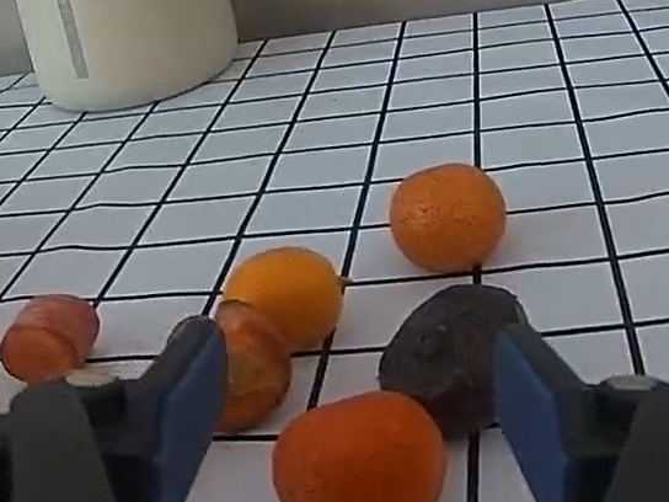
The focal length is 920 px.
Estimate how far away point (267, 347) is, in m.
0.245
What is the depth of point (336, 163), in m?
0.417
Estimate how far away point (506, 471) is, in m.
0.219
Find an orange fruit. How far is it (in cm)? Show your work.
Position in the image: (448, 214)
Endpoints: (390, 218), (506, 218)
Apparent size = 506 - 390 = 116 px
Actual size: about 3.9 cm
Distance from the camera = focal length * actual size / apparent size = 920 * 3.9 / 116 = 30.9 cm
